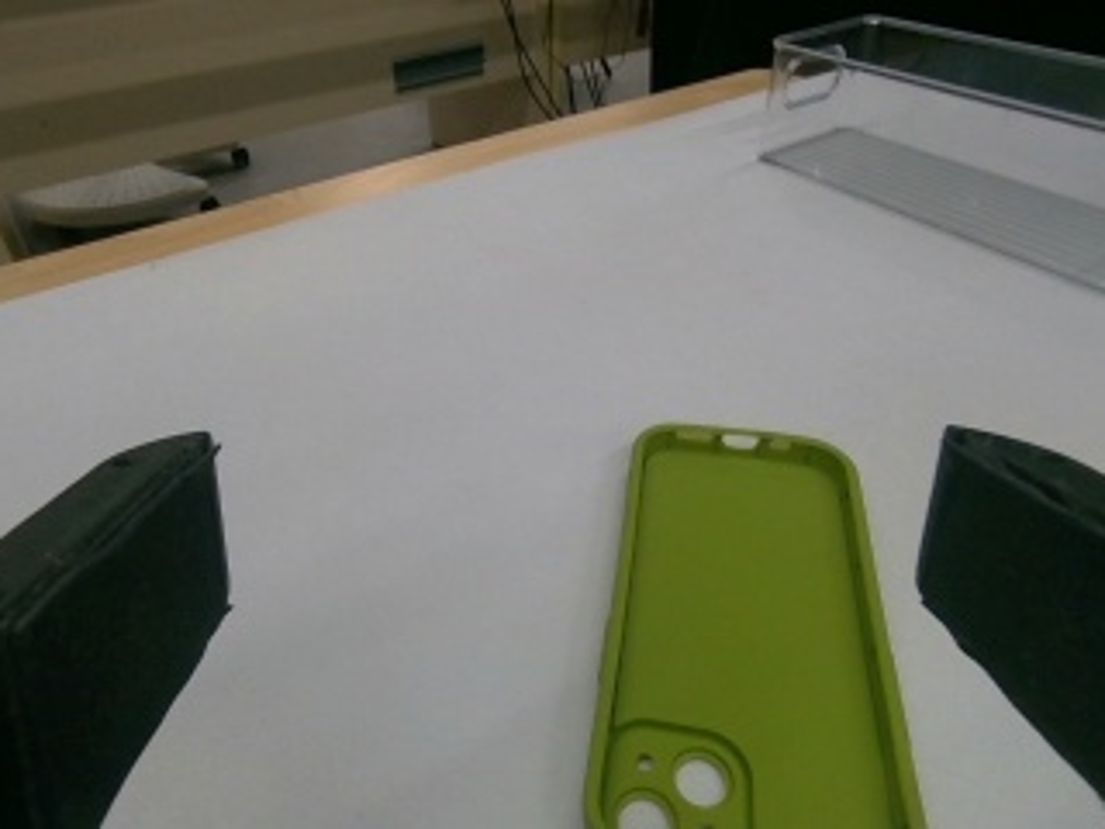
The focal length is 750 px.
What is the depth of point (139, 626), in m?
0.07
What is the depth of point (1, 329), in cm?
36.9
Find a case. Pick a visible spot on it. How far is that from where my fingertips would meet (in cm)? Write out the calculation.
Where the fingertips would meet: at (555, 464), depth: about 11.4 cm
Case: at (747, 630), depth: about 22.0 cm
Forward = object depth - fingertip depth = 22.0 - 11.4 = 10.6 cm
Right of the fingertips: about 6.6 cm
Down from the fingertips: about 5.6 cm
Straight-line distance = sqrt(forward^2 + right^2 + down^2) = sqrt(10.6^2 + 6.6^2 + 5.6^2) = 13.7 cm
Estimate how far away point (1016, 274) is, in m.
0.37
